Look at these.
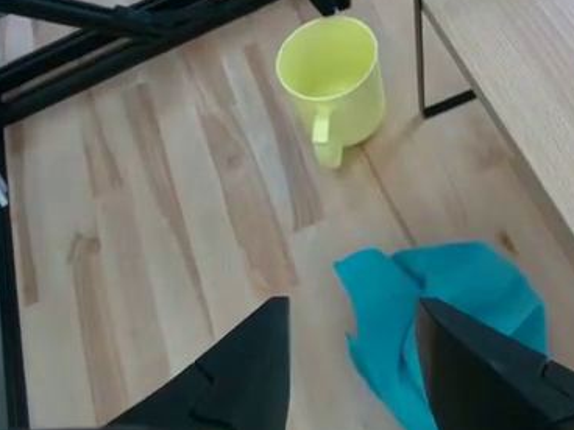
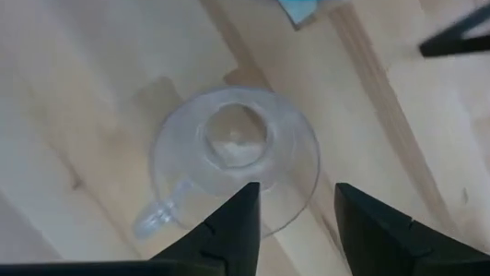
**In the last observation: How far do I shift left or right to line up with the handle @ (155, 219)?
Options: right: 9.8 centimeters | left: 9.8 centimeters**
left: 9.8 centimeters

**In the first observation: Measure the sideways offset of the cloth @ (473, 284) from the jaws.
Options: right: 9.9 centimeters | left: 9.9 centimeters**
right: 9.9 centimeters

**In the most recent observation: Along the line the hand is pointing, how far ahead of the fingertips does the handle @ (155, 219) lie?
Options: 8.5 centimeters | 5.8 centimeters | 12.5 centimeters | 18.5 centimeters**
8.5 centimeters

